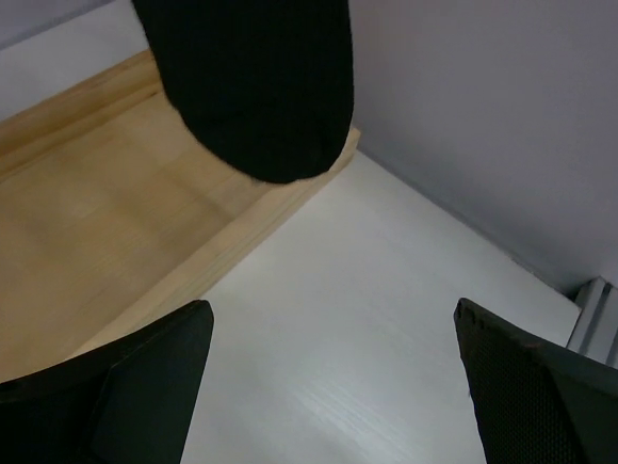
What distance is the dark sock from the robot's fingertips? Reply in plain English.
About 4.2 inches from the dark sock.
